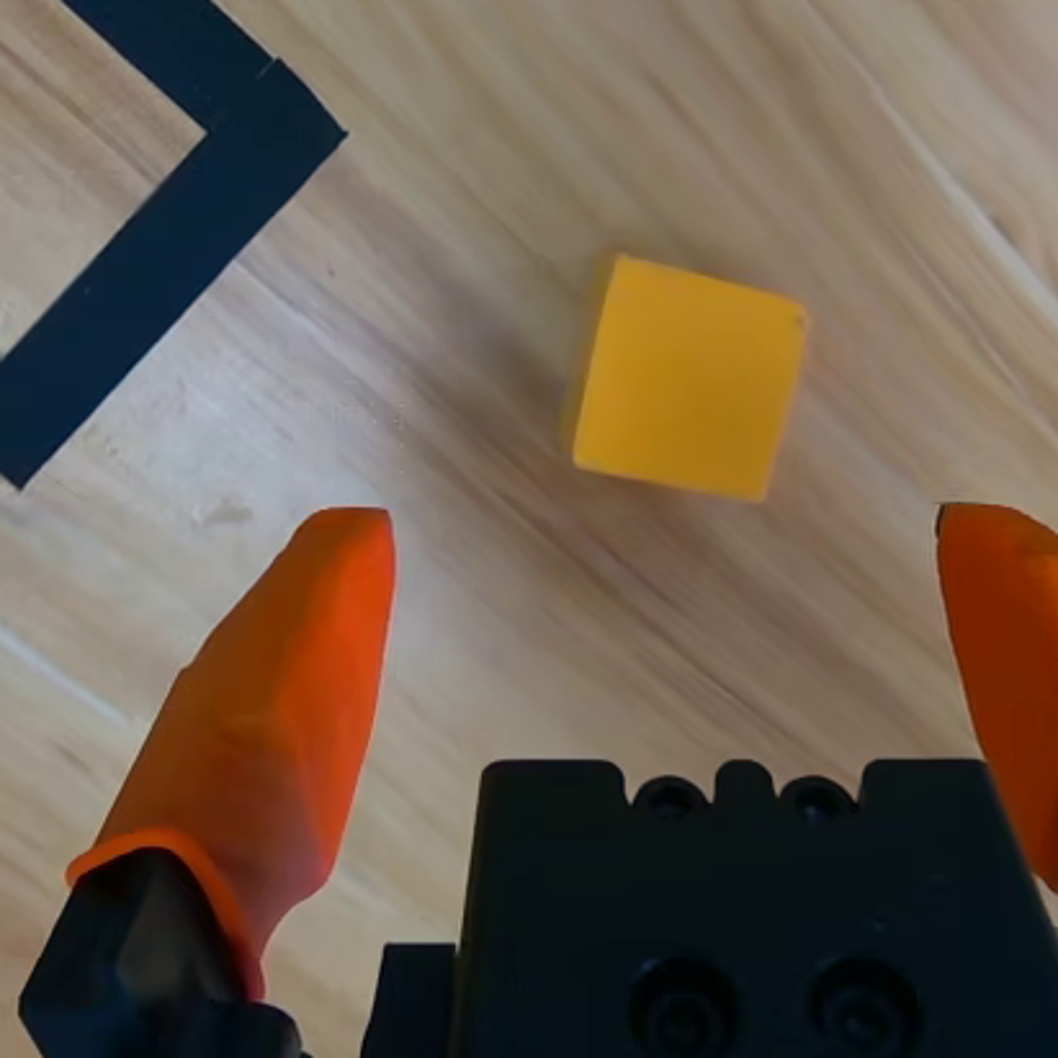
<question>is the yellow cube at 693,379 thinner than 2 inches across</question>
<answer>yes</answer>
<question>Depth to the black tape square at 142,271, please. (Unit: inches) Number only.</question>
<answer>8.1</answer>
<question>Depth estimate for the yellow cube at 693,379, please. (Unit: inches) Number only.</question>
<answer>7.3</answer>
